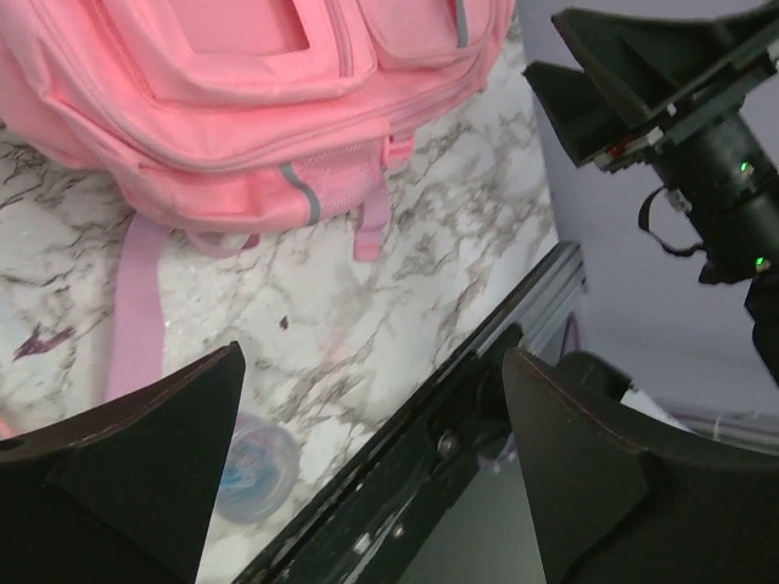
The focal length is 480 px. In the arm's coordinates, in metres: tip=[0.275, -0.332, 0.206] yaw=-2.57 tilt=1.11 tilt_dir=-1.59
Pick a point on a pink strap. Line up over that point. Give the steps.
Pink strap: pixel (132, 304)
Spot straight below the gripper: (138, 324)
Gap right in the image ≈ -0.003 m
Gap up in the image ≈ 0.012 m
Image right, in the arm's axes = (cos(yaw), sin(yaw)) = (cos(-2.57), sin(-2.57)) = (-0.841, -0.541)
Image up, in the arm's axes = (-sin(yaw), cos(yaw)) = (0.541, -0.841)
Move = gap right · image right + gap up · image up = -0.003 · (-0.841, -0.541) + 0.012 · (0.541, -0.841) = (0.009, -0.008) m
New position = tip + move = (0.275, -0.332) + (0.009, -0.008) = (0.284, -0.340) m
Length of the move = √(0.009² + (-0.008)²) = 0.012 m
Already lined up (within 0.02 m)? 0.012 < 0.02, so yes
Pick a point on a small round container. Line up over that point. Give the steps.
Small round container: pixel (257, 477)
Spot straight below the gripper: (138, 324)
Gap right in the image ≈ 0.046 m
Gap up in the image ≈ -0.090 m
Image right, in the arm's axes = (cos(yaw), sin(yaw)) = (cos(-2.57), sin(-2.57)) = (-0.841, -0.541)
Image up, in the arm's axes = (-sin(yaw), cos(yaw)) = (0.541, -0.841)
Move = gap right · image right + gap up · image up = 0.046 · (-0.841, -0.541) + (-0.090) · (0.541, -0.841) = (-0.087, 0.051) m
New position = tip + move = (0.275, -0.332) + (-0.087, 0.051) = (0.188, -0.281) m
Length of the move = √((-0.087)² + 0.051²) = 0.101 m
Already lined up (within 0.02 m)? 0.101 ≥ 0.02, so no
